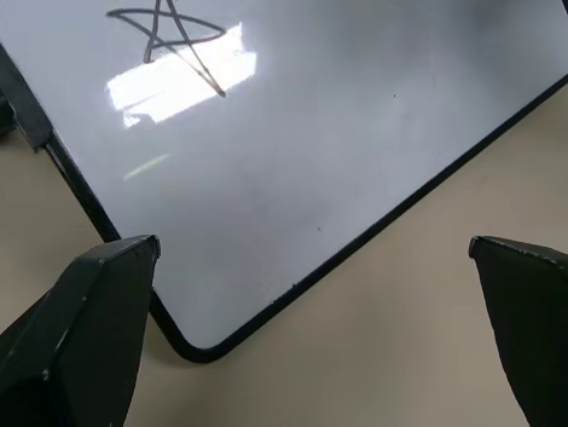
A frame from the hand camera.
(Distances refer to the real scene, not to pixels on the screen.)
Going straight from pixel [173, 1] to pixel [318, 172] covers 7.9 cm.
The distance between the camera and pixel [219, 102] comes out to 16.7 cm.
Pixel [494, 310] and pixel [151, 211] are 10.5 cm apart.
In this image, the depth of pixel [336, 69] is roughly 19.1 cm.
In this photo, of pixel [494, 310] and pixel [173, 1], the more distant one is pixel [173, 1].
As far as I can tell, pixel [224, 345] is 16.1 cm from the camera.
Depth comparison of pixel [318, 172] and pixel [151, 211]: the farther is pixel [318, 172].
